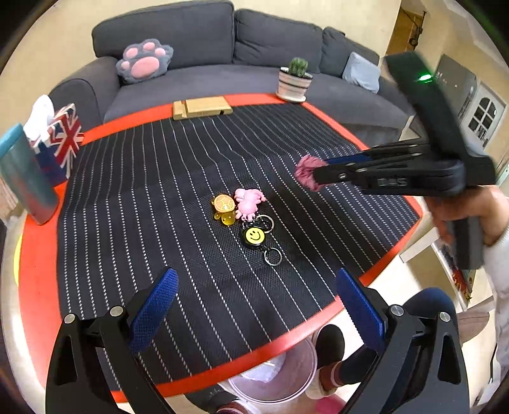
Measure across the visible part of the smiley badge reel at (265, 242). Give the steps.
Real size ≈ 5.2 cm
Edges: (244, 225), (282, 256)
Size in the image = √((282 − 244)² + (256 − 225)²) = 49 px
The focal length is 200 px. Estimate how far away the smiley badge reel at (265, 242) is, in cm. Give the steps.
Depth = focal length × real size / size in the image = 200 × 5.2 / 49 = 21.2 cm
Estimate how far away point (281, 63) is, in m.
0.94
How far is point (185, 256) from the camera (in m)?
0.19
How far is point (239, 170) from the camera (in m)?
0.27
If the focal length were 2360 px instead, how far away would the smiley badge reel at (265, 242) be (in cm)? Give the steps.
Depth = focal length × real size / size in the image = 2360 × 5.2 / 49 = 250.4 cm
